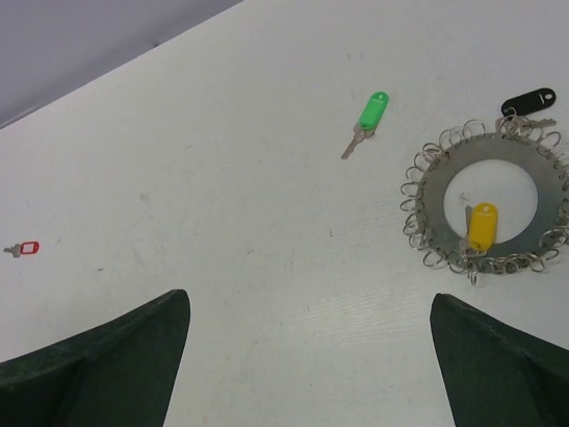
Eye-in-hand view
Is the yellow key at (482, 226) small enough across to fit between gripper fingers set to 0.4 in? No
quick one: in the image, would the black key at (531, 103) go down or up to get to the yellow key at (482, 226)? down
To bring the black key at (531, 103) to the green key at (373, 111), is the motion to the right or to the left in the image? left
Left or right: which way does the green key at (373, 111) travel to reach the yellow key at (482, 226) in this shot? right
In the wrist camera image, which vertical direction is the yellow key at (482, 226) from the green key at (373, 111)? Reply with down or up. down
